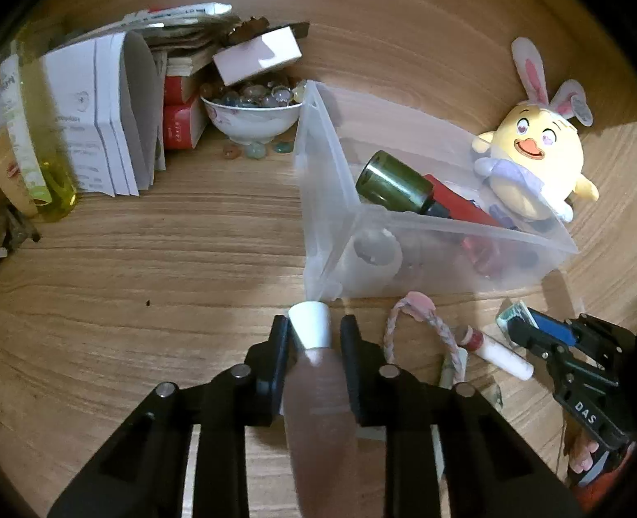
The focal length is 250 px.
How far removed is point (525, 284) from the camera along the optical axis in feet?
0.639

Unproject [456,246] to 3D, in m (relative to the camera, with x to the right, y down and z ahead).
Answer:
(0.069, -0.006, 0.112)

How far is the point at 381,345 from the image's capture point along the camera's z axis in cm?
14.0

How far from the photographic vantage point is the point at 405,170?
0.175m

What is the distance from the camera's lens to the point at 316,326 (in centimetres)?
11.5

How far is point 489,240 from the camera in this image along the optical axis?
11.0 centimetres

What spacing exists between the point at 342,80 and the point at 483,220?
224 millimetres

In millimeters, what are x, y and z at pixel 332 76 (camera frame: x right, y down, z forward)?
(17, -216, 243)

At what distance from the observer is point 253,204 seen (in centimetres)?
18.3

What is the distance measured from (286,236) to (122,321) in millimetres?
121

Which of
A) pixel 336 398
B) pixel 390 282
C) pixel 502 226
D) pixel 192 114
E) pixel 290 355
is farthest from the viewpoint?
pixel 502 226

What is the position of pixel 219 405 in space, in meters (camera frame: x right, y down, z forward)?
(-0.029, 0.042, 0.060)

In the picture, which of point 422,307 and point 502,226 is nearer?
point 422,307

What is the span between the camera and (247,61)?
0.160 metres

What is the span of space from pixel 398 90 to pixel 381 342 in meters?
0.299

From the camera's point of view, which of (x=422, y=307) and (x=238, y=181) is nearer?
(x=422, y=307)

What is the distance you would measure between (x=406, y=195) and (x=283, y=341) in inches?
5.25

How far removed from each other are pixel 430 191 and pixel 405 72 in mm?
198

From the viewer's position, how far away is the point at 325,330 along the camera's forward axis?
0.116 meters

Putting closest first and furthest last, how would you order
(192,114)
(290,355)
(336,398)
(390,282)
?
(336,398) → (290,355) → (390,282) → (192,114)

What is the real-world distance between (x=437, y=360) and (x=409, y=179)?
0.128 meters

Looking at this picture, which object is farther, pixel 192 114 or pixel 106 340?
pixel 192 114

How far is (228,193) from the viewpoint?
0.185m
